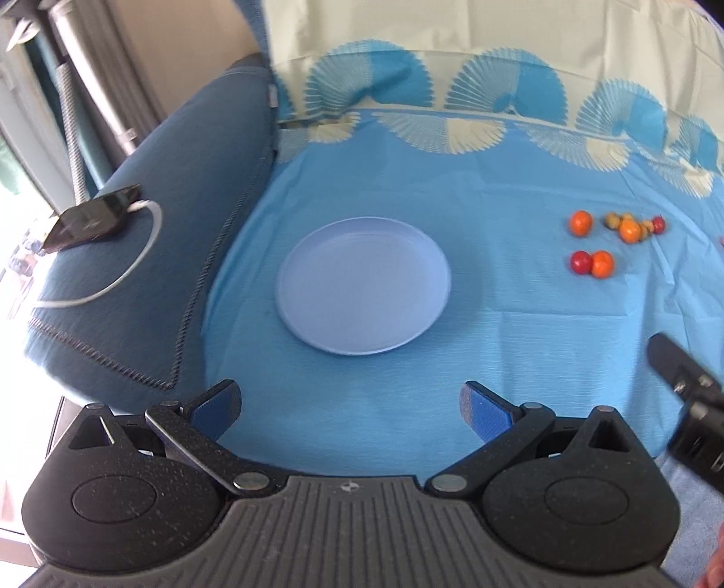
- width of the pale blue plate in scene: 7.8 inches
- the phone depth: 11.6 inches
